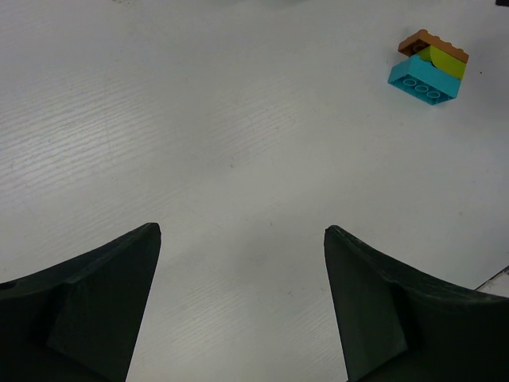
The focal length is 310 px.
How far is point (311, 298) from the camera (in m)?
0.32
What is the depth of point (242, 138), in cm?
29.7
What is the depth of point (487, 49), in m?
0.36
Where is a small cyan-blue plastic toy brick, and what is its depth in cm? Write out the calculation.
Pixel: (414, 76)
Edges: (396, 64), (454, 98)
Size in the image = √((454 - 396)² + (98 - 64)²) = 67 px
Physical size ≈ 6.9 cm
Depth = focal length · physical size / size in the image = 310 · 6.9 / 67 = 31.9 cm
